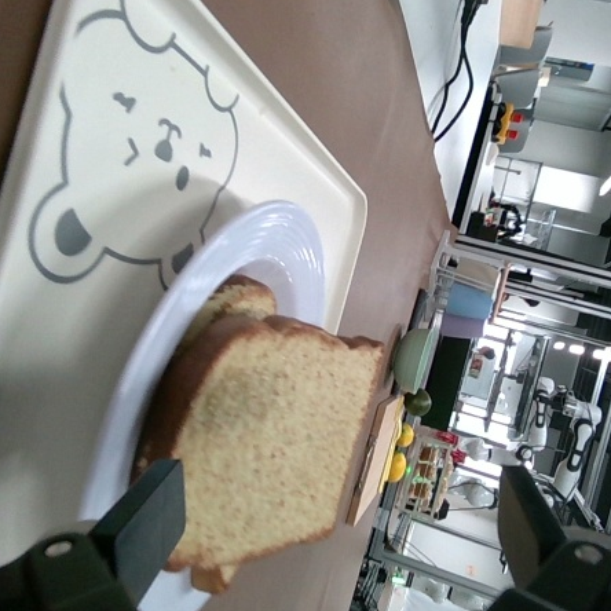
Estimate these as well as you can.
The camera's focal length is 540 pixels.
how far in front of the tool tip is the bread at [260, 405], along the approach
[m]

About 0.063 m along the axis.

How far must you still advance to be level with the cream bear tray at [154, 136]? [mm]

It's 55 mm.

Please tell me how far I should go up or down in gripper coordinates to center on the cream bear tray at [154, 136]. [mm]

The TCP, moving up or down in gripper coordinates to center on the cream bear tray at [154, 136], needs to go 118 mm up.

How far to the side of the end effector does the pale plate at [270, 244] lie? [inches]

Roughly 1.7 in to the left for the pale plate at [270, 244].

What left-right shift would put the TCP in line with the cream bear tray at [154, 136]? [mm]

Roughly 77 mm to the left for the cream bear tray at [154, 136].

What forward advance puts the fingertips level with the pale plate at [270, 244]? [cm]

Roughly 10.8 cm ahead of the tips.

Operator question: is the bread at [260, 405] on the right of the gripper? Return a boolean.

false

